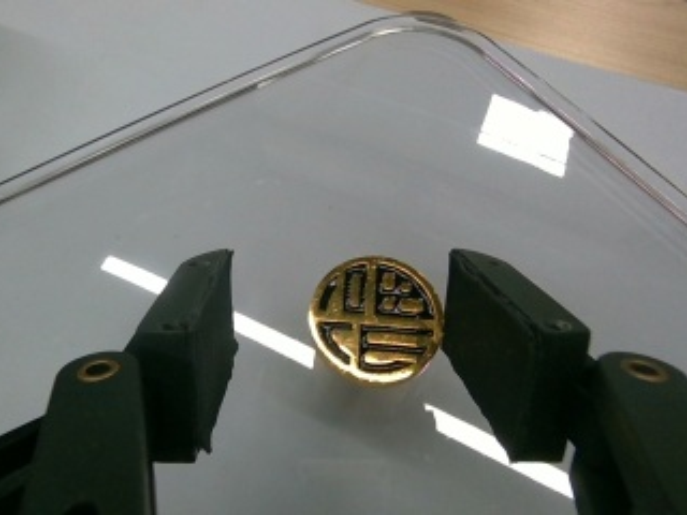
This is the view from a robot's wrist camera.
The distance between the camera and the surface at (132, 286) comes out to 155 mm.
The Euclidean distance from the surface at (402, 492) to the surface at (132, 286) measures 107 mm.
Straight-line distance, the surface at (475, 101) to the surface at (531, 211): 56 mm.
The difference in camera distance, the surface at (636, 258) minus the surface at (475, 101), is -35 mm.
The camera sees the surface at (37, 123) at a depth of 191 mm.
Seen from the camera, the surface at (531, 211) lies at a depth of 173 mm.
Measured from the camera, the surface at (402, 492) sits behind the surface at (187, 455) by 57 mm.
